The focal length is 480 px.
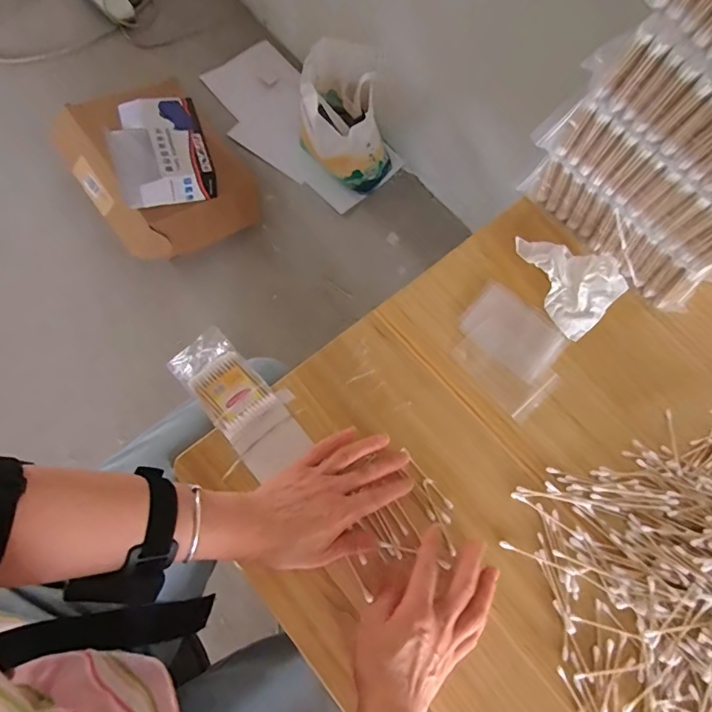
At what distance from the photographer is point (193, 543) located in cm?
38.0

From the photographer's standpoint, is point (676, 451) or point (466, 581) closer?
point (466, 581)

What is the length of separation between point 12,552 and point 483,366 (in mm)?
454

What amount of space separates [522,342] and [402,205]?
1.007 m

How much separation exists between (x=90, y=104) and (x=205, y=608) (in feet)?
6.622

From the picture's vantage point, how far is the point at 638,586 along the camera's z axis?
0.473 metres

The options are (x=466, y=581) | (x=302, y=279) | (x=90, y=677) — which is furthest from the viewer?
(x=302, y=279)

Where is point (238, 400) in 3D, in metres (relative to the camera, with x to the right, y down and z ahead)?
(-0.124, 0.048, 0.513)

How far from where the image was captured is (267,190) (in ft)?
5.119

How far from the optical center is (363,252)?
136.7 centimetres

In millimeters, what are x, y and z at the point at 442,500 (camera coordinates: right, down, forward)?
(88, 148, 496)

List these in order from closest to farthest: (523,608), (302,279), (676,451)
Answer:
(523,608) < (676,451) < (302,279)

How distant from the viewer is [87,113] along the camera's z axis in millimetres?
1835

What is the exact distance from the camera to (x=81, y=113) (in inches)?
72.00

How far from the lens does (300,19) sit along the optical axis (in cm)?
228.1

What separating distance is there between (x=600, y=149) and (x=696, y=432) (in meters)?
0.328

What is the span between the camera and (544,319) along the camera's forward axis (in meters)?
0.556

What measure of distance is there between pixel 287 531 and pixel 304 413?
133 mm

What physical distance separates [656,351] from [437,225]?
894mm

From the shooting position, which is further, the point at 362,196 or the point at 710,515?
the point at 362,196

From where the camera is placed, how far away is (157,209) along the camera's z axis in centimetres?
135.8

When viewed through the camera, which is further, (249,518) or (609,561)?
(609,561)

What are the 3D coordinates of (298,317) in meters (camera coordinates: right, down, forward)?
(-0.157, -0.106, 1.323)
